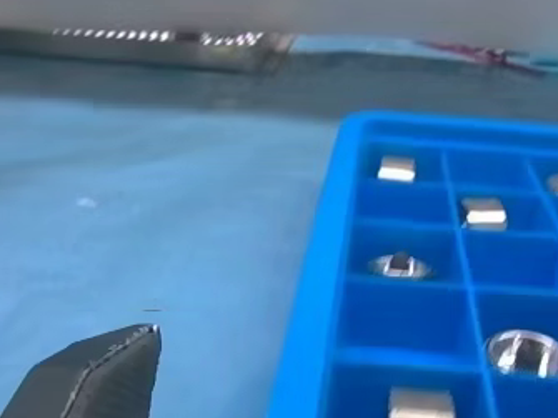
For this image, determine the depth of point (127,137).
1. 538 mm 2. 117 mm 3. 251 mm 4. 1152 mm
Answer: 1
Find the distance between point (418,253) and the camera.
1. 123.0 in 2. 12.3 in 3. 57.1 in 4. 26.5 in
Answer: 2
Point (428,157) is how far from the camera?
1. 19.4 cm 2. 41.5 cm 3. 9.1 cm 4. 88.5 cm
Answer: 2
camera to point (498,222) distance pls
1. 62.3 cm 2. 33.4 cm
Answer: 2
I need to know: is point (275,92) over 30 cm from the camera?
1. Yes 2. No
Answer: 1
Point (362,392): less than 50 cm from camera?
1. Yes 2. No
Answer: 1
